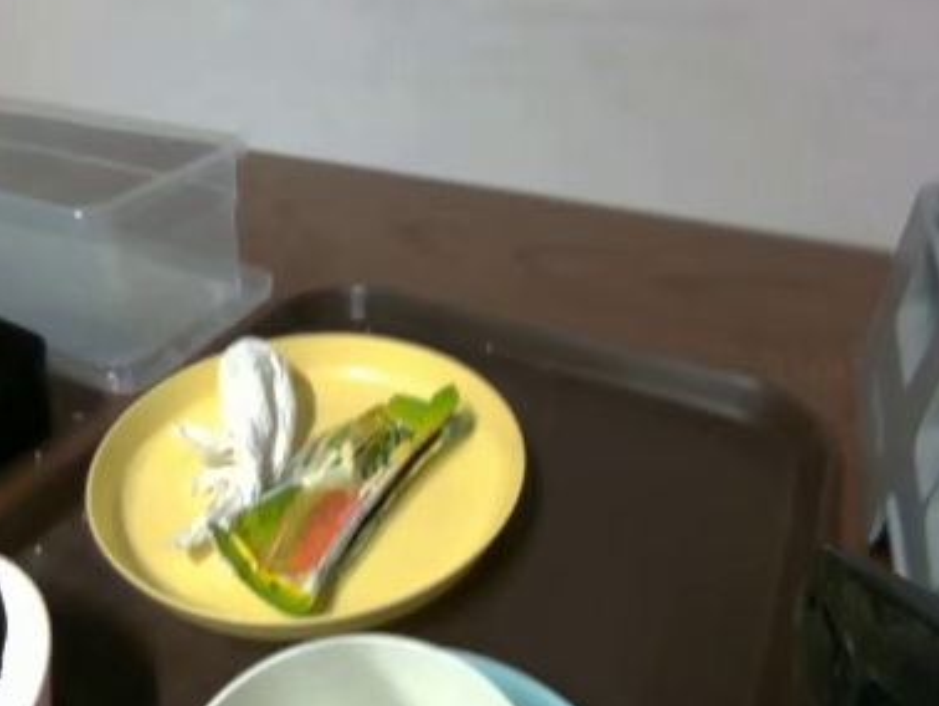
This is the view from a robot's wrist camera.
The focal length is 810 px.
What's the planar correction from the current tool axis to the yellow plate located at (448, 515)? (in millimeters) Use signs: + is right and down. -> 26, 139
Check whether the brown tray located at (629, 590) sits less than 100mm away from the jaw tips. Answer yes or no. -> No.
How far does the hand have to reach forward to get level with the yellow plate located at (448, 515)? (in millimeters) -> 199
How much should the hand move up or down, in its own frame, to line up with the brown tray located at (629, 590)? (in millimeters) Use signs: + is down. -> 145
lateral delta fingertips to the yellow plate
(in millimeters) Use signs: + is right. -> 26
